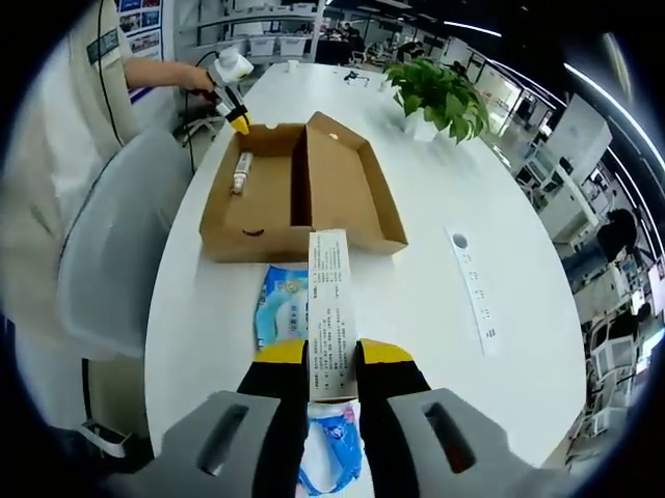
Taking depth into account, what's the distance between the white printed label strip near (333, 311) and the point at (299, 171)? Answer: 371 mm.
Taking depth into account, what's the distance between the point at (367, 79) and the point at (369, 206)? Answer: 997 mm.
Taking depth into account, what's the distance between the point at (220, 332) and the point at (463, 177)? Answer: 743 mm.
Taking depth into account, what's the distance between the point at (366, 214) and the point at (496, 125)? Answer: 5811 mm.
